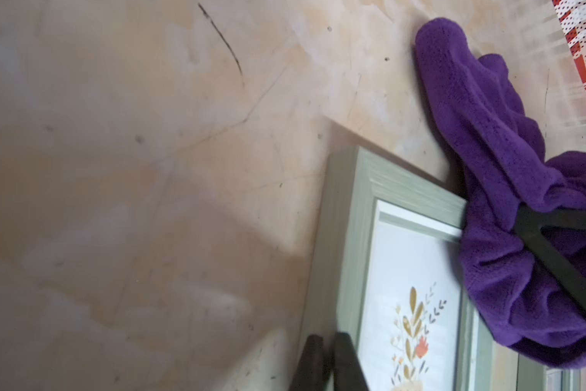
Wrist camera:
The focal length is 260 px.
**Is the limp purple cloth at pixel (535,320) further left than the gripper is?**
no

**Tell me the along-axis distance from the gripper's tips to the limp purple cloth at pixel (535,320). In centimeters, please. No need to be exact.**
4 cm

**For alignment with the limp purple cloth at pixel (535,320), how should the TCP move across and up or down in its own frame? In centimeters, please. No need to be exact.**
12 cm to the right, then 4 cm down

